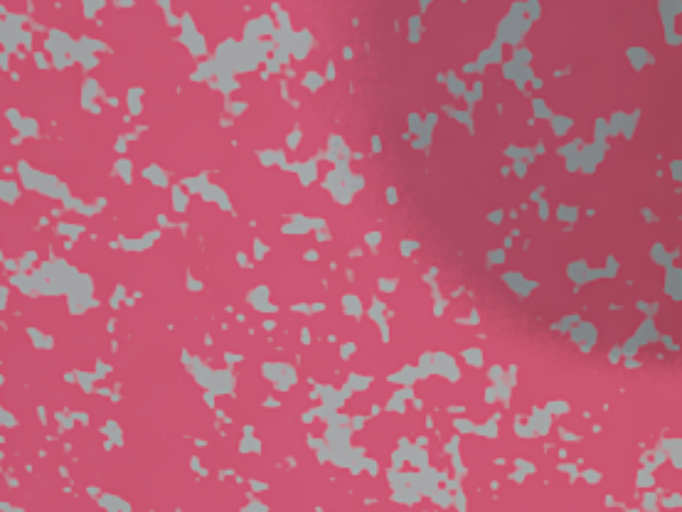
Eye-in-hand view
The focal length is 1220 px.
Question: Say the depth of the spot at pixel (156, 57). No need to be exact.
Answer: 0.21 m

Question: Along the viewing direction, how far away is the spot at pixel (422, 171)? No need to be exact.
Answer: 0.21 m

Question: Camera-to-spot at pixel (437, 363) range? No need to be exact.
Answer: 0.22 m

